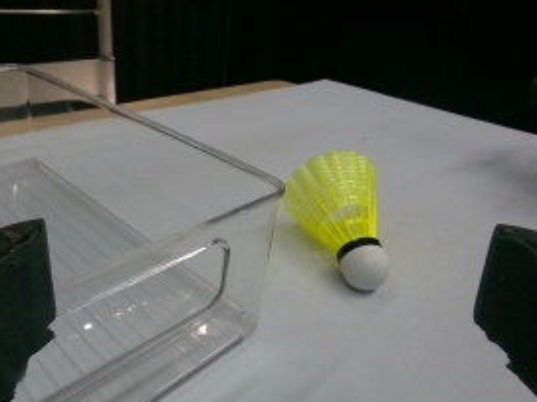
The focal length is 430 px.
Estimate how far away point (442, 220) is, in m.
0.334
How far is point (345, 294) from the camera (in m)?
0.245
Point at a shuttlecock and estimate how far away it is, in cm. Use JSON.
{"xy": [329, 206], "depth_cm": 26.1}
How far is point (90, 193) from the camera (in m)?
0.309
